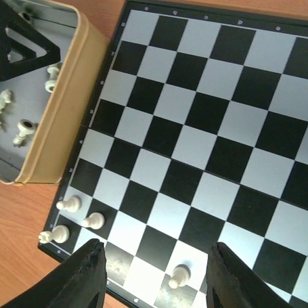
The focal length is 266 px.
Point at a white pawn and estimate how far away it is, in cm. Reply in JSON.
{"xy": [179, 274], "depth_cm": 21.8}
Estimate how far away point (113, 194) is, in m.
0.257
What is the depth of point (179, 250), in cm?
22.9
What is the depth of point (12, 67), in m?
0.228
